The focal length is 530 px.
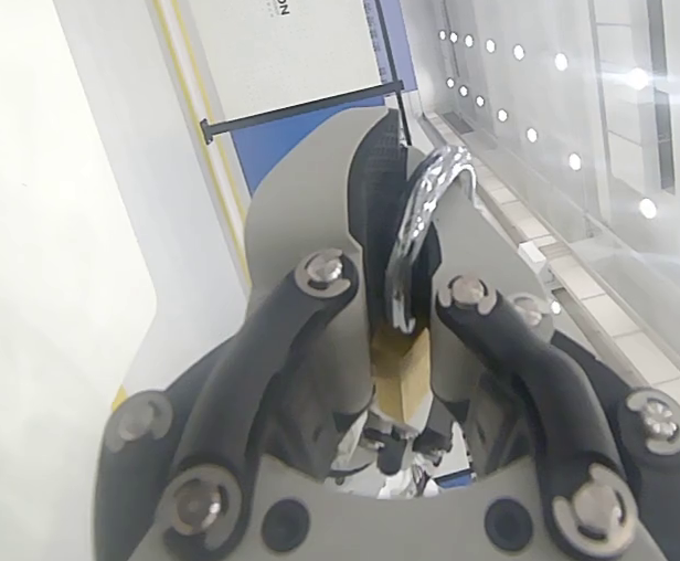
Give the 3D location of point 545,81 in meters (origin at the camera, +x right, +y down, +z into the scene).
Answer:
(3.485, -3.321, 8.229)

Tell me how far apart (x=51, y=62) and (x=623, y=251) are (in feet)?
27.187

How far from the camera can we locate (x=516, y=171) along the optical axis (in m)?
10.013

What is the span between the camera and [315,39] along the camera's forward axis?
281.9 cm

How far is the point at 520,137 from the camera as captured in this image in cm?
956.2

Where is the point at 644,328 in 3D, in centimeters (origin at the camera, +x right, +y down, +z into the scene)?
(442.7, 76.1, 750.3)

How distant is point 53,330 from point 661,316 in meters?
8.019

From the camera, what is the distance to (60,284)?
0.519m

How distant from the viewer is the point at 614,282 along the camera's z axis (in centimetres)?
785.8

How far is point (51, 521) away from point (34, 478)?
1.57 inches

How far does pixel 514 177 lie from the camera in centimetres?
1000.8

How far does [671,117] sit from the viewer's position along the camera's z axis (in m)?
5.422

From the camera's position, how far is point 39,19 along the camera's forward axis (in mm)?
518

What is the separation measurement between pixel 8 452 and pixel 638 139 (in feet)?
24.457

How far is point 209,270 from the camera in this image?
287.6 centimetres

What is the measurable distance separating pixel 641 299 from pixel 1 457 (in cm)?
830.3

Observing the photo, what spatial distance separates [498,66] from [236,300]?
785.1cm

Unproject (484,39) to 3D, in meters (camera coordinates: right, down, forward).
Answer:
(2.583, -4.324, 8.785)
